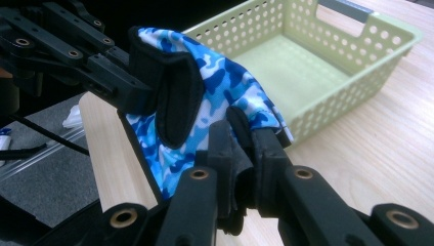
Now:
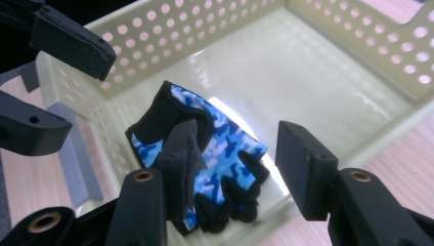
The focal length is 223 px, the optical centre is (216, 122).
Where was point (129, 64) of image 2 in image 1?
hidden
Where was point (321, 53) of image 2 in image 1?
[308, 62]
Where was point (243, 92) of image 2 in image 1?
hidden
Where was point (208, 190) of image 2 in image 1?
hidden
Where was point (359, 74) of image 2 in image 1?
[336, 74]
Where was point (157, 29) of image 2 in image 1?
hidden
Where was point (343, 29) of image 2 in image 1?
[322, 45]
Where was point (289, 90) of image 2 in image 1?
[284, 87]
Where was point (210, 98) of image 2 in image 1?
hidden
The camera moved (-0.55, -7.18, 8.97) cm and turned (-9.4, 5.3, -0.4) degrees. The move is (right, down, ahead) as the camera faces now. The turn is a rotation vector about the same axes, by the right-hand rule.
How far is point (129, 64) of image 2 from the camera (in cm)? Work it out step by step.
Match in image 1: hidden, so can't triangulate
Depth ≈ 23.5 cm
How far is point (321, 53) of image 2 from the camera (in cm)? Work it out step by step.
Match in image 1: (308, 62)
Lens distortion: small
Corrected for the turn = (308, 62) rotated by (9.4, -5.3, 0.4) degrees = (290, 24)
Disparity in x = 290 - 321 = -31 px
Pixels from centre = 290 - 216 = 74 px
Depth = (focal length · move right - pixels from centre · move ahead) / disparity = (223 · (-0.55) - 74 · 8.97) / (-31) = (-122.65 - 663.78) / (-31) = -786.43 / (-31) = 25.4 cm
